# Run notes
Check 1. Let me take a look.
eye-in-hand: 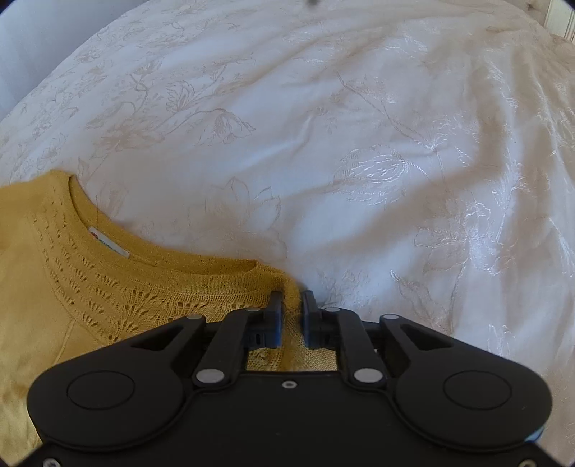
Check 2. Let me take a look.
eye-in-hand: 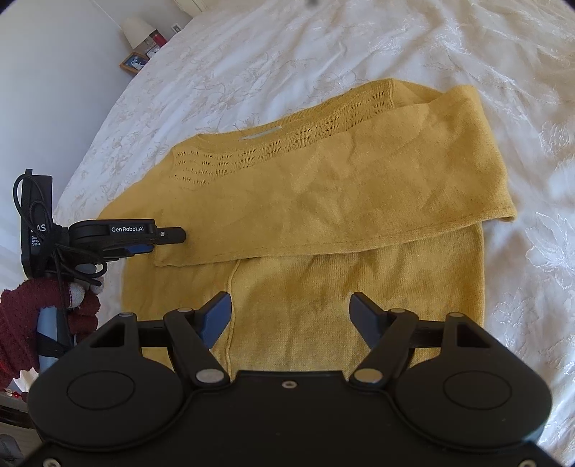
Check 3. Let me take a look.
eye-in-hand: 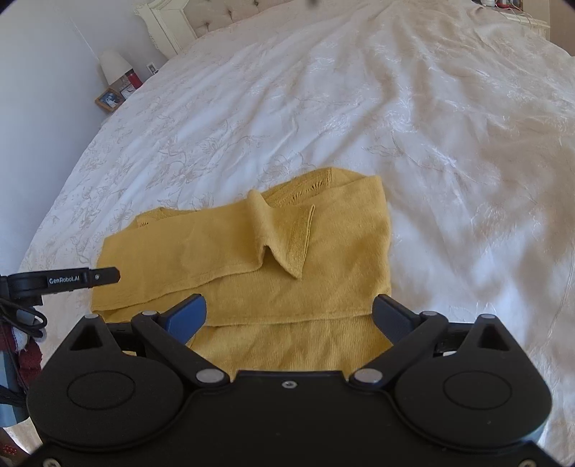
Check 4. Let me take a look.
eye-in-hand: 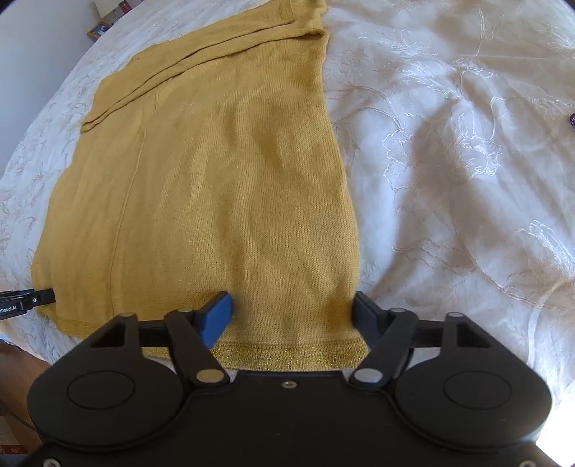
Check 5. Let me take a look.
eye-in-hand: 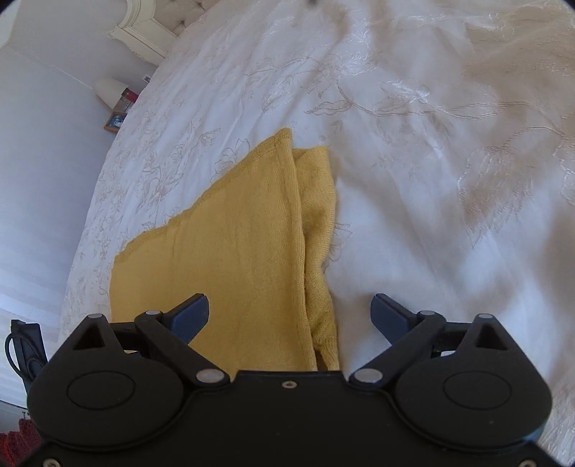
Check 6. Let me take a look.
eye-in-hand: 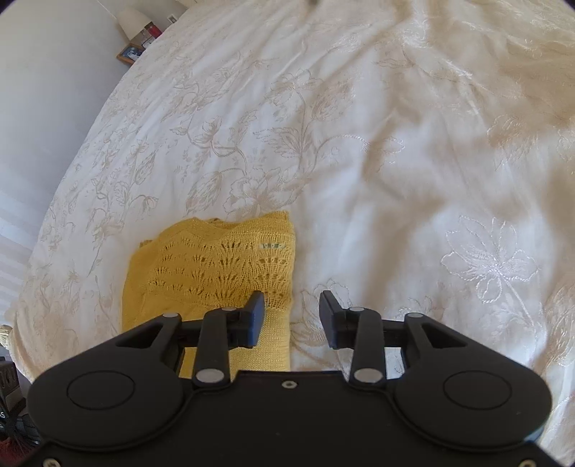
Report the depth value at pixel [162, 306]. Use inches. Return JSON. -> {"answer_in": 8.6}
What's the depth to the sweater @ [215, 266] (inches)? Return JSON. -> {"answer_in": 8.1}
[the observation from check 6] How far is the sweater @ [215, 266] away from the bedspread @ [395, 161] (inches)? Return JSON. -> {"answer_in": 6.6}
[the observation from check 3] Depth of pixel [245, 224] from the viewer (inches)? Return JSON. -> {"answer_in": 11.8}
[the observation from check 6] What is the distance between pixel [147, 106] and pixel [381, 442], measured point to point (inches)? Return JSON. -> {"answer_in": 26.5}
